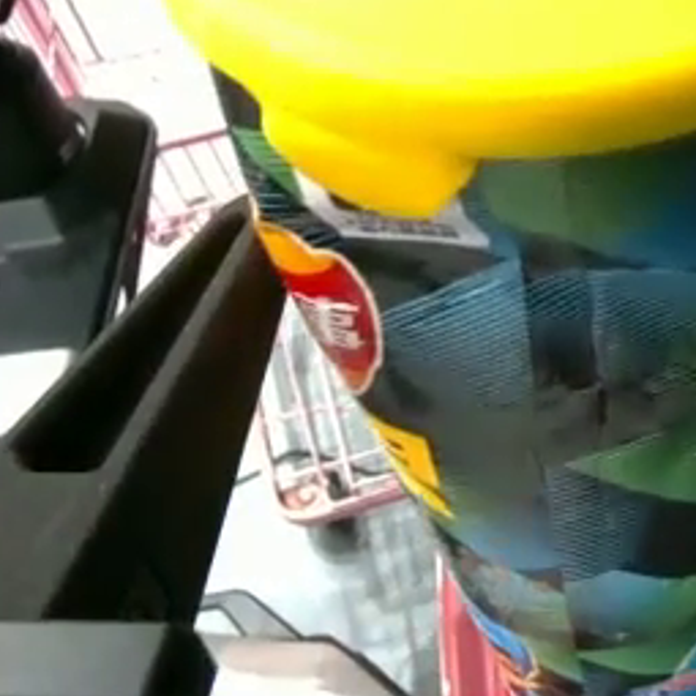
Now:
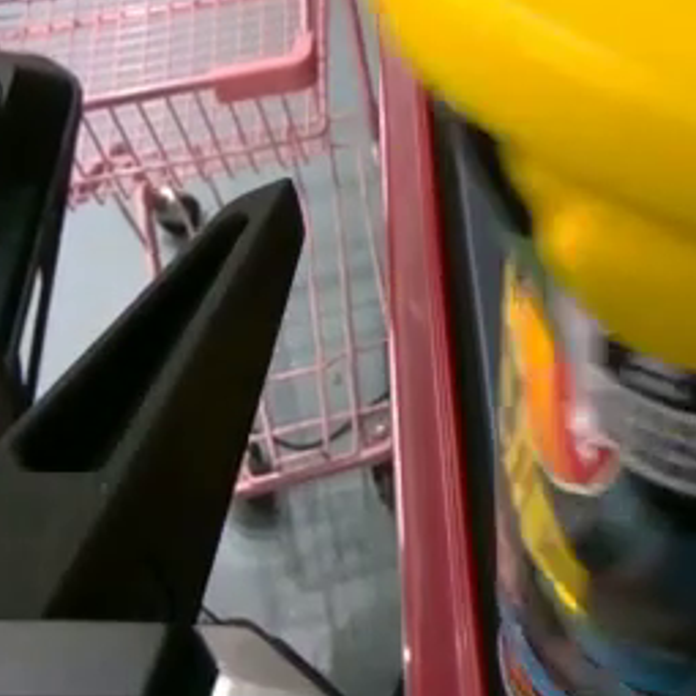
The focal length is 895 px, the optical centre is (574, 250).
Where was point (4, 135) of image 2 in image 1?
[89, 169]
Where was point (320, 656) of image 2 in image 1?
[403, 672]
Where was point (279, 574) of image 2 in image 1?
[362, 597]
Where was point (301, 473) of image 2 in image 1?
[376, 497]
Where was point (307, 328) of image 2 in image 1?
hidden
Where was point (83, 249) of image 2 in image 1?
hidden
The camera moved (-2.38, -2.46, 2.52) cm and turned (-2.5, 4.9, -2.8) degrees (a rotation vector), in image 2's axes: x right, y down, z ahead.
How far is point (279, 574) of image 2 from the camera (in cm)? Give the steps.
Match in image 1: (362, 597)
Lens distortion: small
Without the rotation = (362, 597) rotated by (2.5, -4.9, 2.8) degrees = (267, 548)
Shift in y = 548 - 574 = -26 px
Pixels from centre = 548 - 250 = 298 px
Depth = (focal length · move down - pixels from centre · move ahead) / shift = (895 · (-2.46) - 298 · 2.52) / (-26) = (-2201.7 - 750.96) / (-26) = -2952.66 / (-26) = 113.6 cm
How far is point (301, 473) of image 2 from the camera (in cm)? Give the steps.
Match in image 1: (376, 497)
Lens distortion: small
Without the rotation = (376, 497) rotated by (2.5, -4.9, 2.8) degrees = (285, 449)
Shift in y = 449 - 473 = -24 px
Pixels from centre = 449 - 250 = 199 px
Depth = (focal length · move down - pixels from centre · move ahead) / shift = (895 · (-2.46) - 199 · 2.52) / (-24) = (-2201.7 - 501.48) / (-24) = -2703.18 / (-24) = 112.6 cm
